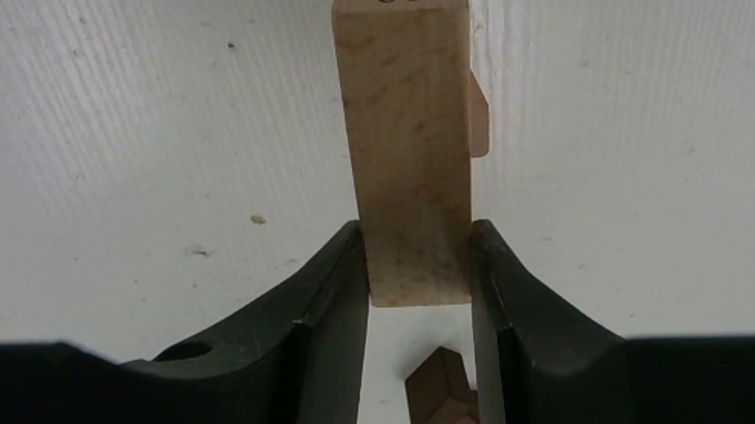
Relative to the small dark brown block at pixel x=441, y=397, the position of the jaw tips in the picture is higher.
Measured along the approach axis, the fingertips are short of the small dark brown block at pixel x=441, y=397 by 10 mm.
